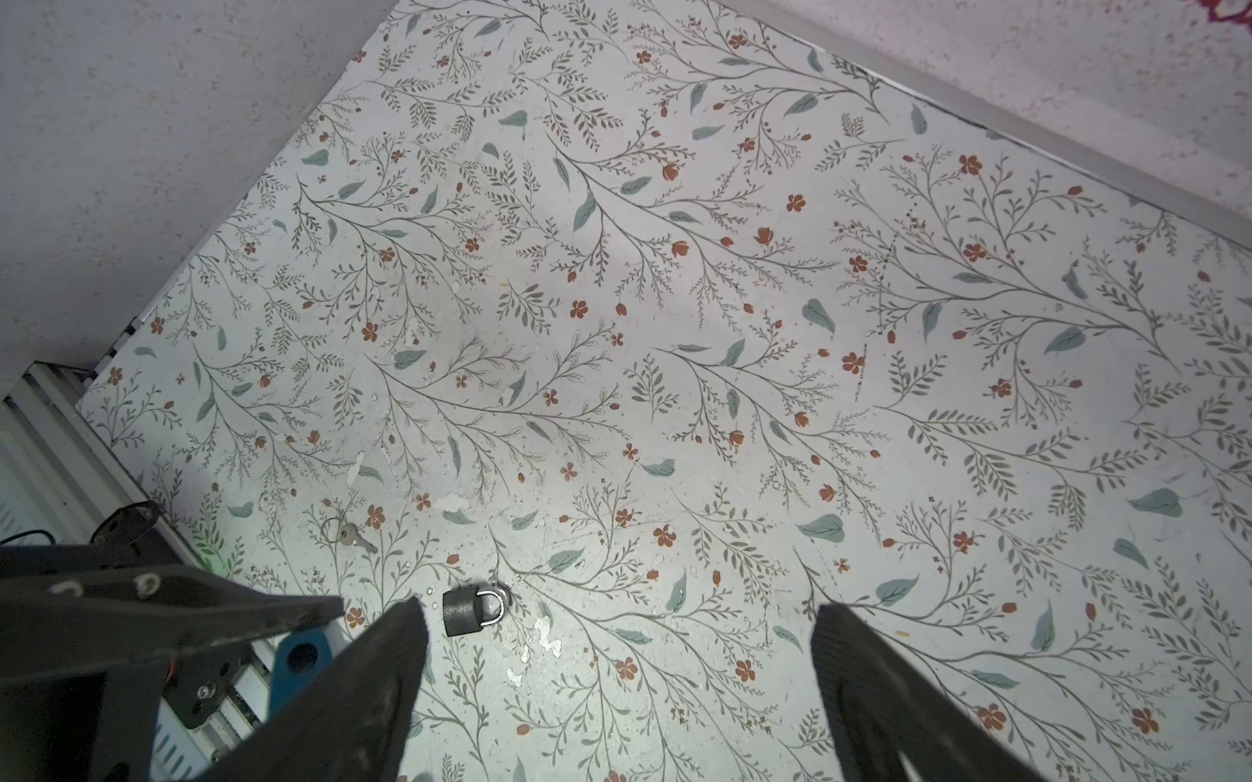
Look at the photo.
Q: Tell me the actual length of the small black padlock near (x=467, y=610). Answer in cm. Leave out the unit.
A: 5.2
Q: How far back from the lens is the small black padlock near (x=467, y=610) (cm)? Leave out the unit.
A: 34.8
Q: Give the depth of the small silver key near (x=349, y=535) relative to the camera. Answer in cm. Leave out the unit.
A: 38.7
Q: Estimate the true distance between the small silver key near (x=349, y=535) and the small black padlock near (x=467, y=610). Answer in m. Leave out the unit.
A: 0.131
